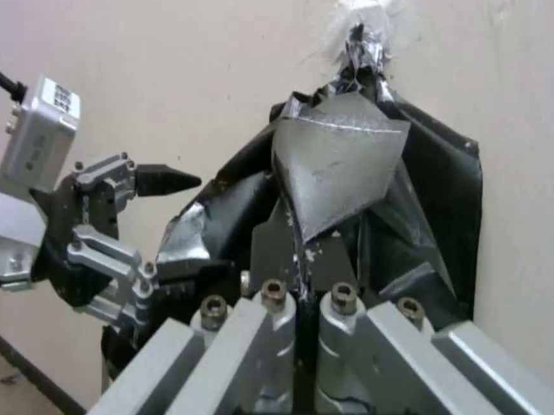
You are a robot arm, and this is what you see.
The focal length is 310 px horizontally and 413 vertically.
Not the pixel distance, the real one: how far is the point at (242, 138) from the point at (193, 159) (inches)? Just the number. 4.8
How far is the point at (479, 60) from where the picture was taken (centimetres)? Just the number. 33.4
